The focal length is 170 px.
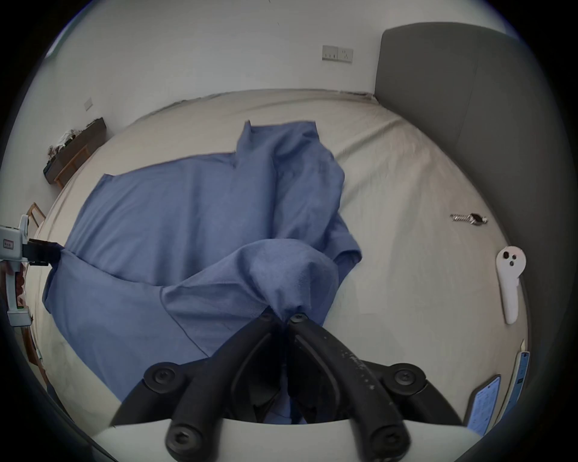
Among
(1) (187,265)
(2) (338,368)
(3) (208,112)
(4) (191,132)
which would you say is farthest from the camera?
(3) (208,112)

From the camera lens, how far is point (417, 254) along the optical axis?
0.159 metres

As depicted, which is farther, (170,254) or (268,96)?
(268,96)

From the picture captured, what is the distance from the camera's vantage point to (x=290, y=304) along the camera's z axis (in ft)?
0.338

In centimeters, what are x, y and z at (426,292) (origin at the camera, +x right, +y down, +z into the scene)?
(14.3, 6.4, 13.3)

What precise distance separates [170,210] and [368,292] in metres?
0.249

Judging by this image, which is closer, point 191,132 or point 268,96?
point 191,132

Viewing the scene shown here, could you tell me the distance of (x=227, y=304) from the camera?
12.0 cm

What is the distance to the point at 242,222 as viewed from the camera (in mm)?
167

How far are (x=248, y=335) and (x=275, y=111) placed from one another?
56.0 cm

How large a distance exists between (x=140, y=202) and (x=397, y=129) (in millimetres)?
663

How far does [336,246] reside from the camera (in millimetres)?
156

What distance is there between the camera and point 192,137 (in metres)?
0.355

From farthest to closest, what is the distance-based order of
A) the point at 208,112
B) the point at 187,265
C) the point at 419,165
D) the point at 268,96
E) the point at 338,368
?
the point at 268,96, the point at 208,112, the point at 419,165, the point at 187,265, the point at 338,368

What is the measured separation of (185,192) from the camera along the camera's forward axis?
20.4cm

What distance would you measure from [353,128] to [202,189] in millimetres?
375

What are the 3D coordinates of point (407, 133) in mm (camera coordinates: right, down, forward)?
(365, -301, 386)

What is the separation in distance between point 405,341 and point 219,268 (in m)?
0.175

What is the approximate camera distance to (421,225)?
18.3 cm

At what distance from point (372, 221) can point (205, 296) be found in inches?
7.47

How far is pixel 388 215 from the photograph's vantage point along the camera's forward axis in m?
0.192

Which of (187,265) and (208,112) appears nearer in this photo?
(187,265)

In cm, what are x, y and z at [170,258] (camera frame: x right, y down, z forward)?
(-12.4, 2.8, 14.9)
